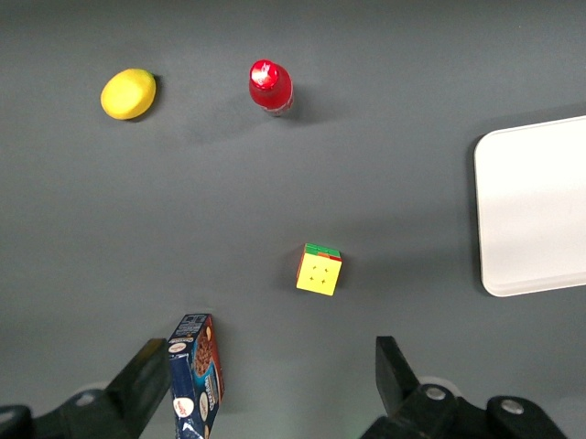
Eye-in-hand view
**Question:** Range to the surface at 148,217? A rough figure will do.
**Answer:** Around 555 millimetres

**Question:** Range to the surface at 22,130? A rough figure will do.
**Answer:** Around 523 millimetres

**Question:** Range to the surface at 380,23? A rough figure will do.
**Answer:** Around 497 millimetres

**Question:** Range to the surface at 504,255? A rough figure will do.
**Answer:** Around 569 millimetres

**Question:** Range to the surface at 267,139? A rough figure will do.
**Answer:** Around 529 millimetres

